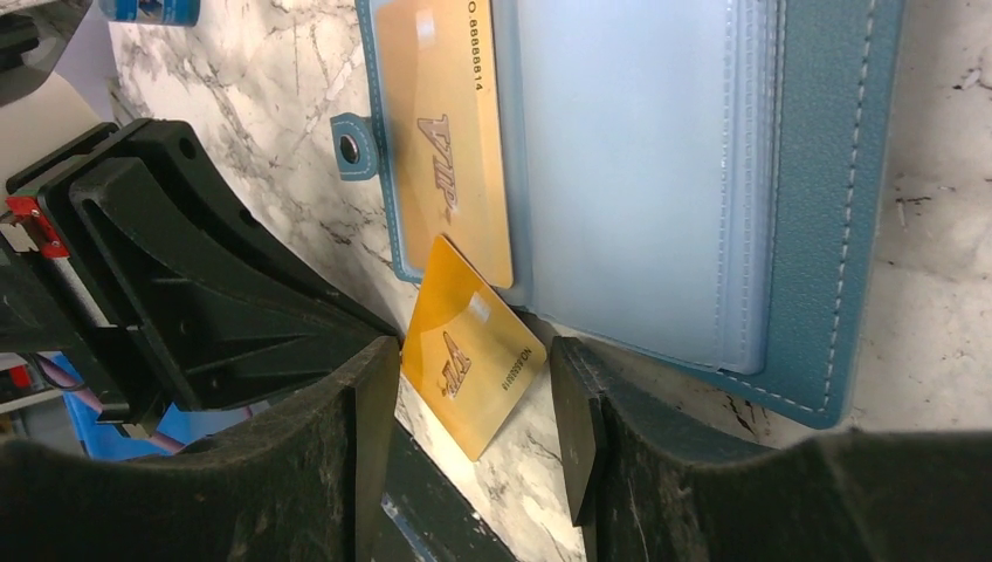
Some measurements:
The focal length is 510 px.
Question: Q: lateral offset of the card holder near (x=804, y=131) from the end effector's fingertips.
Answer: 5.4 cm right

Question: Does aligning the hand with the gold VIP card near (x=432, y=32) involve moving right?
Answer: No

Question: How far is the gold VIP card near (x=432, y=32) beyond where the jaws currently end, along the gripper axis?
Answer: Roughly 6.7 cm

